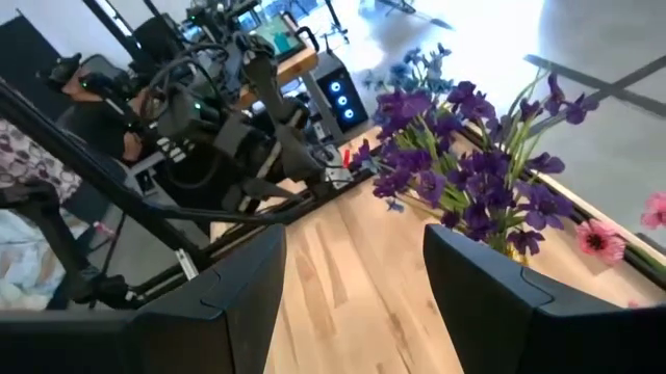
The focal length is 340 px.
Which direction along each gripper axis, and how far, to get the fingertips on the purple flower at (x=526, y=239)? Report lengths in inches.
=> Right: 6.4 inches; down: 3.8 inches; forward: 6.6 inches
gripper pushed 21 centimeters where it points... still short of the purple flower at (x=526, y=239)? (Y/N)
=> N
